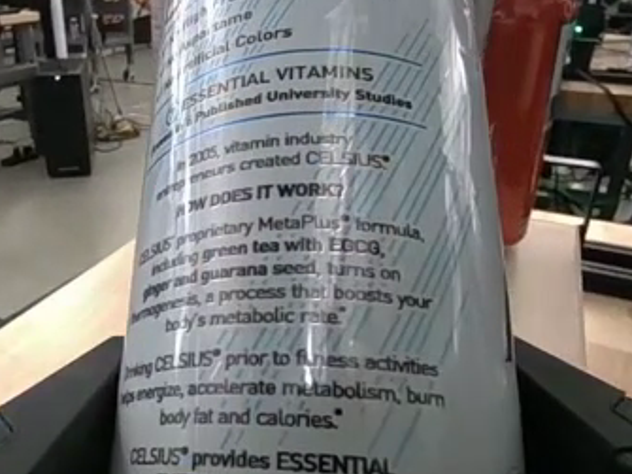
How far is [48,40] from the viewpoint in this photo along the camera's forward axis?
3.56 meters

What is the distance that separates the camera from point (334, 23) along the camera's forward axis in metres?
0.08

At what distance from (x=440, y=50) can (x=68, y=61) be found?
3530mm

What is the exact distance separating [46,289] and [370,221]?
226.3 cm

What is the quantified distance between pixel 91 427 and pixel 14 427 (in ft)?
0.04

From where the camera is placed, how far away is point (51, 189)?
2979 millimetres

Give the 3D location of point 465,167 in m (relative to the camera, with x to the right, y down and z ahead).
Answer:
(0.019, -0.009, 0.085)

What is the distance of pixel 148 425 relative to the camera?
2.77 inches

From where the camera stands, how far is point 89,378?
82 mm

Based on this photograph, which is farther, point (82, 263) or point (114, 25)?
point (114, 25)

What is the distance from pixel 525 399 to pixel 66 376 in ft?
0.20

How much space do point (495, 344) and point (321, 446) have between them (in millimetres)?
27

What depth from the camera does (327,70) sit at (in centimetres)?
8.1

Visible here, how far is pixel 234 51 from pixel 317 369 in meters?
0.04

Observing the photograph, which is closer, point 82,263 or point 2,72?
point 82,263

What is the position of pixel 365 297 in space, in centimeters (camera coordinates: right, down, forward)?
(0.5, 0.7, 7.2)

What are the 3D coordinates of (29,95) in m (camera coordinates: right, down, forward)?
(-1.546, -0.770, 3.130)

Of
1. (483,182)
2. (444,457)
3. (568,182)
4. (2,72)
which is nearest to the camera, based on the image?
(444,457)

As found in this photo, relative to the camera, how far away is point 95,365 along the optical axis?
87 mm

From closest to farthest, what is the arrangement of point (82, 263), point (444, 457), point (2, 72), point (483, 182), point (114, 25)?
1. point (444, 457)
2. point (483, 182)
3. point (82, 263)
4. point (2, 72)
5. point (114, 25)

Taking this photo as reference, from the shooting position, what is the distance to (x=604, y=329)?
529 mm

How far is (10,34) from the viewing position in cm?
343.1

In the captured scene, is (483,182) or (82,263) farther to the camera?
(82,263)
